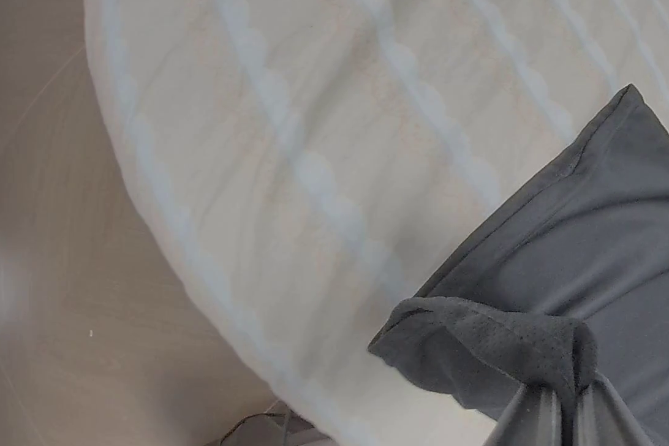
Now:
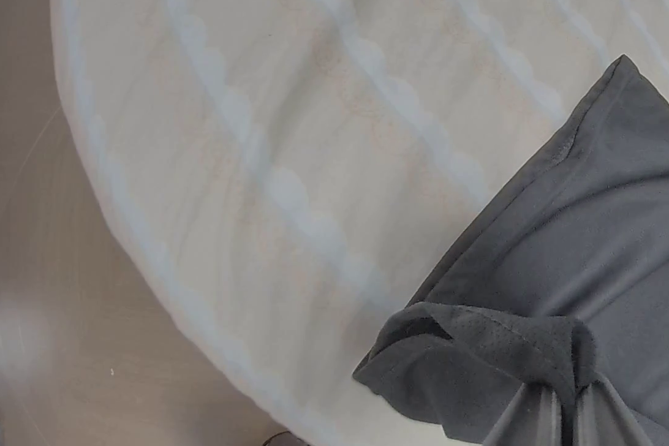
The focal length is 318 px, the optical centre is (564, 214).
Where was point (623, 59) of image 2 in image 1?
[631, 88]
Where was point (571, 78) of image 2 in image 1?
[582, 101]
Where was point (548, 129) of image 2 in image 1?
[557, 146]
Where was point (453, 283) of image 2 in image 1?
[461, 277]
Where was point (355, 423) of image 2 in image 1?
[353, 401]
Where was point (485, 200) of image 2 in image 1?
[496, 204]
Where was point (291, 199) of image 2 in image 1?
[320, 183]
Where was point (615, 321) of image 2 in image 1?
[602, 329]
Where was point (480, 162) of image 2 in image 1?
[495, 169]
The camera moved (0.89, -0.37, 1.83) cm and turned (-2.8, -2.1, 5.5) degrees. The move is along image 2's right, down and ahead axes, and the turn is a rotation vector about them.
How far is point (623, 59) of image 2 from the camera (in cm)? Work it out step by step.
Match in image 1: (631, 88)
Lens distortion: too large to triangulate
Depth ≈ 25.1 cm
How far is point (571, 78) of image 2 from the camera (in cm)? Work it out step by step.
Match in image 1: (582, 101)
Lens distortion: small
Corrected for the turn = (582, 101) rotated by (2.8, 2.1, -5.5) degrees = (582, 81)
Parallax in x = 582 - 571 = 11 px
Pixels from centre = 582 - 564 = 18 px
Depth = (focal length × move right - pixels from centre × move ahead) / parallax = (318 × 0.89 - 18 × 1.83) / 11 = (283.02 - 32.94) / 11 = 250.08 / 11 = 22.7 cm
